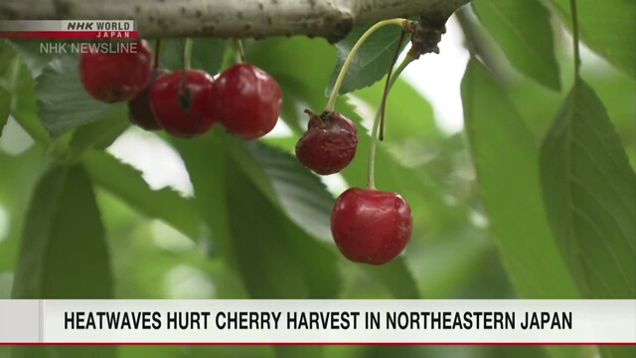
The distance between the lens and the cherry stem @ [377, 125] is 0.38 m.
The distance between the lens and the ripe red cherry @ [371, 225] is 0.36 m.
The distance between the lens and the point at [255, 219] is 0.45 m.
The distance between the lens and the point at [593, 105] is 0.43 m.
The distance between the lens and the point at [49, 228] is 0.44 m.
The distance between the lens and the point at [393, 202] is 0.37 m.
